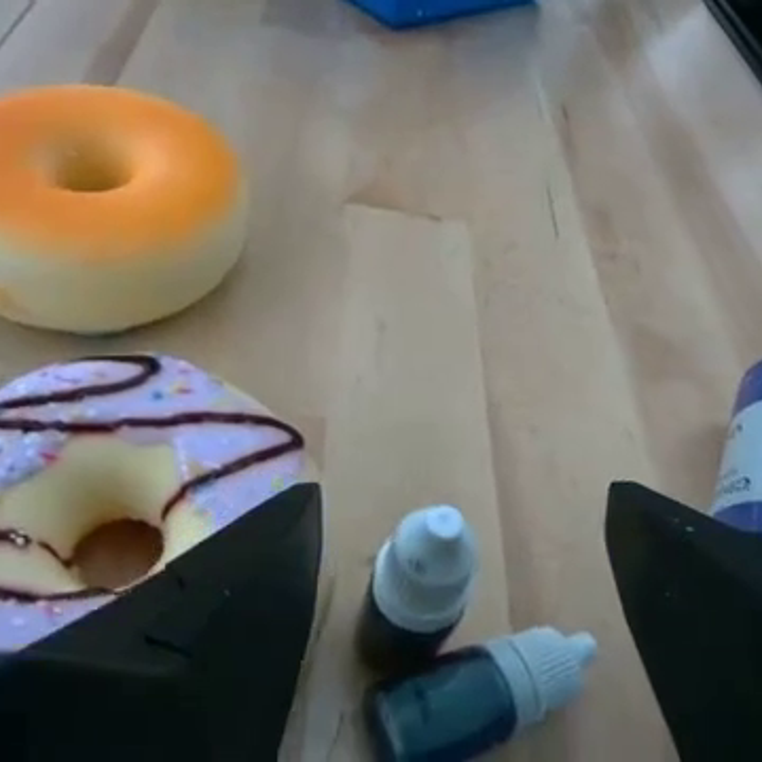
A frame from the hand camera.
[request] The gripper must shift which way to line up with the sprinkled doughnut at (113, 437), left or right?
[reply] I'm going with left.
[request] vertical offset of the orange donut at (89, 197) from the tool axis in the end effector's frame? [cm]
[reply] It's 4 centimeters up in the gripper's frame.
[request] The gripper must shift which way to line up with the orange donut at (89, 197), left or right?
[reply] I'm going with left.
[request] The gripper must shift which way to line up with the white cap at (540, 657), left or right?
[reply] I'm going with right.
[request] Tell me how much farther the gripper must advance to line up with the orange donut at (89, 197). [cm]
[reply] Close to 8 centimeters.
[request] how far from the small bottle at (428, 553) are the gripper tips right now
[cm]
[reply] About 1 centimeter straight-line.
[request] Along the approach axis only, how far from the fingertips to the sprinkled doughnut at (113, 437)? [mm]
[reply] It's 20 millimeters.
